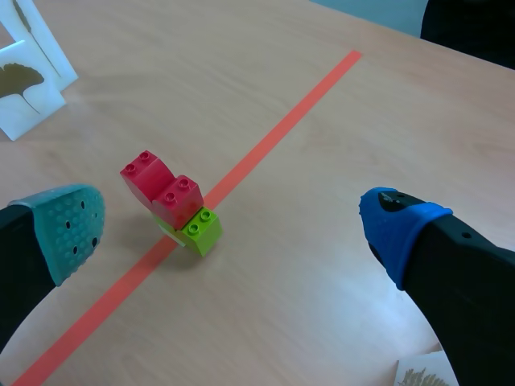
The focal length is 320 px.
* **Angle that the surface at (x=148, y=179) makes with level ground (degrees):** 50
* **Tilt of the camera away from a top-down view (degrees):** 32
